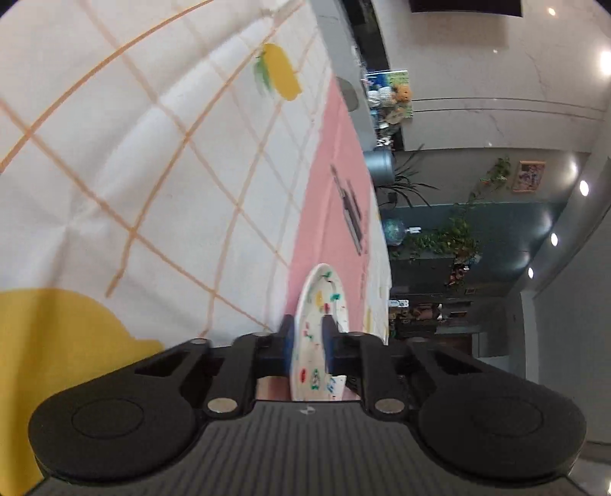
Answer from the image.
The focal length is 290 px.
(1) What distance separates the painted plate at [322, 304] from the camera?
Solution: 7.9in
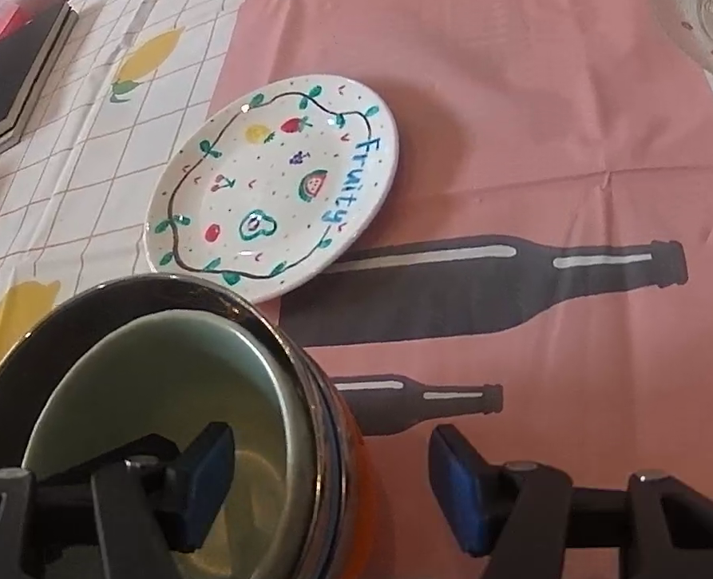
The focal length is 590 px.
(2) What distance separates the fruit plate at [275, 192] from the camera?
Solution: 11.3in
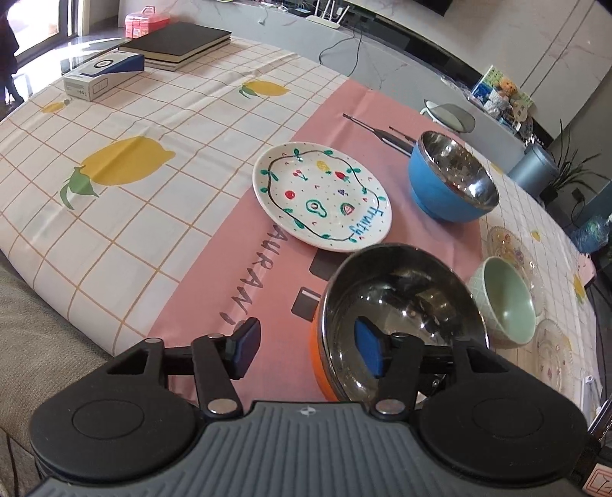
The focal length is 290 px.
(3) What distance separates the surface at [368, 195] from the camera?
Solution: 11.4in
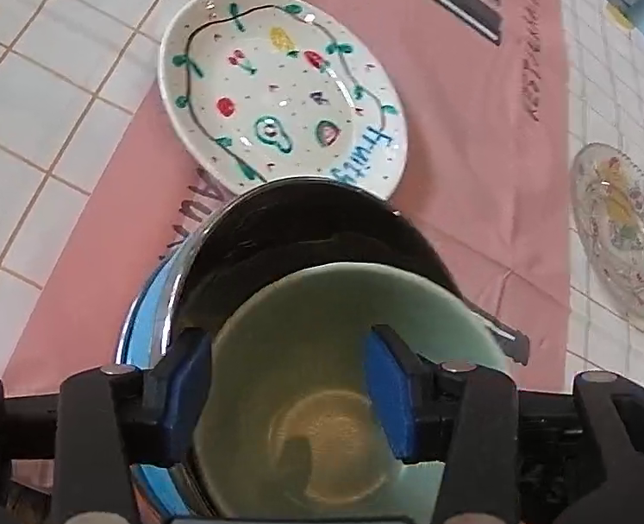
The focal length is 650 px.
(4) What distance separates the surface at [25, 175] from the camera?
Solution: 9.6in
